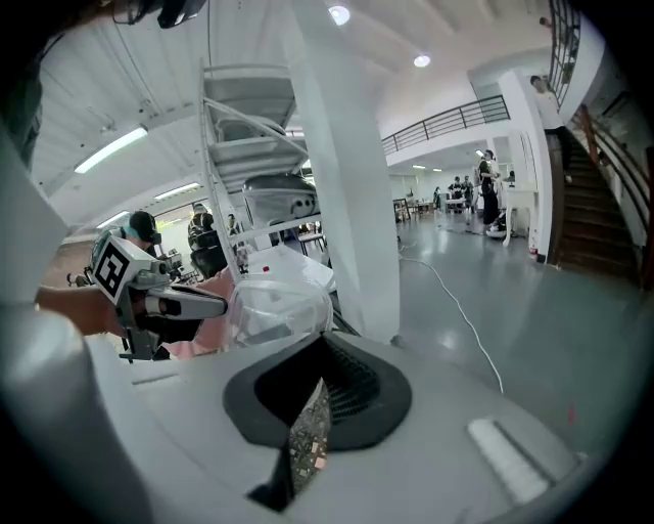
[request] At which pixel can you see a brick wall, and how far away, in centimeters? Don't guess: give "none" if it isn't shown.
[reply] none
[request] Which one is deeper in the image, pixel (x=357, y=311) or pixel (x=385, y=167)?
[reply] pixel (x=357, y=311)
[request] Depth to pixel (x=224, y=145), please. In centimeters, please. Number only.
[reply] 54.1
